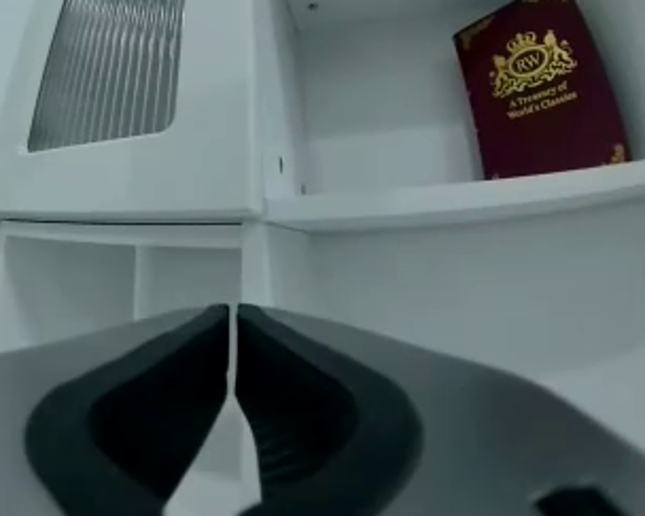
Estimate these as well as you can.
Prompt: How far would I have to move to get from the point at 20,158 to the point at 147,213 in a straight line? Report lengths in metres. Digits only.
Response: 0.172

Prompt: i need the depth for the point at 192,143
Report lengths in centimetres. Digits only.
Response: 18.6

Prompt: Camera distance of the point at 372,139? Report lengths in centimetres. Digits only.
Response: 43.4

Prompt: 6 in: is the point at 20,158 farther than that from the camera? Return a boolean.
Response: true

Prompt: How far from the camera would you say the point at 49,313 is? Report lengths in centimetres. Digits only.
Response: 29.5

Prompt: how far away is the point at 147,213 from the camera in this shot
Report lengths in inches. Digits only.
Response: 7.6

